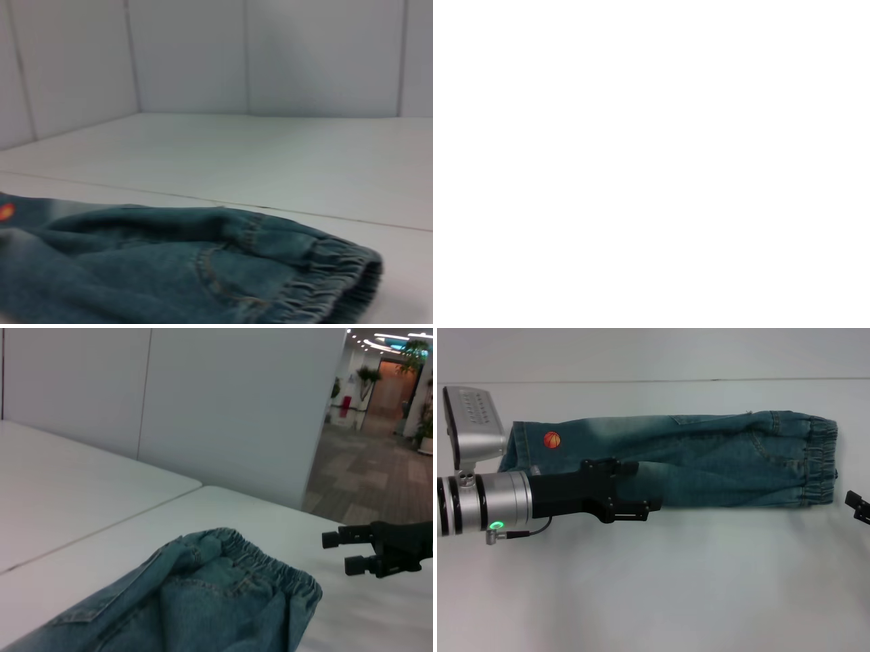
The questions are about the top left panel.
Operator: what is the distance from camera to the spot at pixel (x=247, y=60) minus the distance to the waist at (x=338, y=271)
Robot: Depth difference is 72.3 centimeters.
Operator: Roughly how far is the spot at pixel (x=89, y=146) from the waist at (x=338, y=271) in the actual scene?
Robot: Roughly 70.3 centimeters in a straight line.
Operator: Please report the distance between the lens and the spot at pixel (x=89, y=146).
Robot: It's roughly 89.2 centimeters from the lens.
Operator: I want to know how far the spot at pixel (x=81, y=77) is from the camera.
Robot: The spot at pixel (x=81, y=77) sits about 104.8 centimeters away.
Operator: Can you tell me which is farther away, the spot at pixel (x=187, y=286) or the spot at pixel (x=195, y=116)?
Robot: My answer is the spot at pixel (x=195, y=116).
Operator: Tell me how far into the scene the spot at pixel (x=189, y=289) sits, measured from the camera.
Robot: It's roughly 32.1 centimeters from the lens.
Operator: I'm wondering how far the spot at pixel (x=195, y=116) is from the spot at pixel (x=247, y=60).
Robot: 22.8 centimeters
